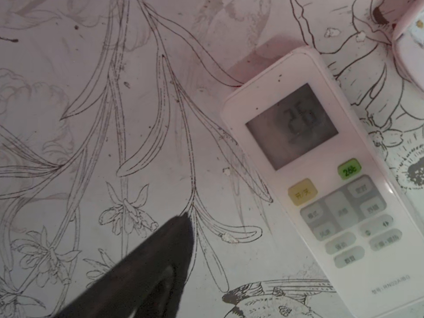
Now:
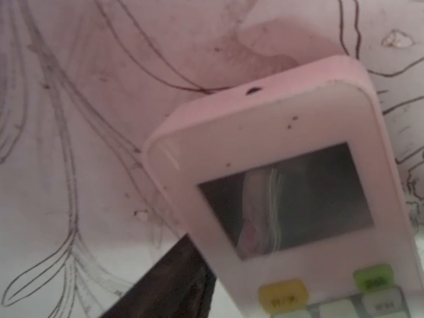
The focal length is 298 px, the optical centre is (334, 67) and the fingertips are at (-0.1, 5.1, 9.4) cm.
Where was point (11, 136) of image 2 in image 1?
[164, 132]
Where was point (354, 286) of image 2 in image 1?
[339, 178]
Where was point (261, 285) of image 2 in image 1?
[289, 187]
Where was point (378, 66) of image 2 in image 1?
[326, 49]
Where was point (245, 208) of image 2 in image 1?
[270, 135]
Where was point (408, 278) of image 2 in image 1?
[371, 168]
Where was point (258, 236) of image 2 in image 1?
[281, 153]
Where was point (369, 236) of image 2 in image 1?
[338, 140]
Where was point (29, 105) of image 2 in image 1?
[171, 112]
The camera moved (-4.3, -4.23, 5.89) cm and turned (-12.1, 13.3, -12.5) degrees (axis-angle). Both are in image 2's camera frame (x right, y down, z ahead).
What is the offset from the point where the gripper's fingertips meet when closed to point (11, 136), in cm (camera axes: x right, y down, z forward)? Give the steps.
In image 1: (164, 132)
Lens distortion: small
Without the rotation = (164, 132) rotated by (12.1, -13.3, 12.5) degrees = (54, 21)
Parallax in y = 21 − 136 = -115 px
Pixels from centre = 21 − 67 = -46 px
Depth = (focal length × move down − pixels from centre × move ahead) / parallax = (298 × (-4.23) − (-46) × 5.89) / (-115) = (-1260.54 − (-270.94)) / (-115) = -989.6 / (-115) = 8.6 cm
Right of the camera = (x − centre x) × depth / focal length = (11 − 334) × 8.6 / 298 = -9.3 cm
Down from the camera = (y − centre y) × depth / focal length = (136 − 67) × 8.6 / 298 = 2.0 cm
From the fingertips = (right, down, depth) − fingertips = (-9.3, 2.0, 8.6) − (-0.1, 5.1, 9.4) = (-9.2, -3.1, -0.8) cm
Between the fingers? no
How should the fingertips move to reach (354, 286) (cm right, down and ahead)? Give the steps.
In image 1: (339, 178)
Lens distortion: small
Without the rotation = (339, 178) rotated by (12.1, -13.3, 12.5) degrees = (254, 104)
Parallax in y = 104 − 286 = -182 px
Pixels from centre = 104 − 67 = 37 px
Depth = (focal length × move down − pixels from centre × move ahead) / parallax = (298 × (-4.23) − 37 × 5.89) / (-182) = (-1260.54 − 217.93) / (-182) = -1478.47 / (-182) = 8.1 cm
Right of the camera ≈ 0.5 cm
Down from the camera ≈ 5.6 cm
From the fingertips = (right, down, depth) − fingertips = (0.5, 5.6, 8.1) − (-0.1, 5.1, 9.4) = (0.6, 0.5, -1.3) cm
Between the fingers? yes
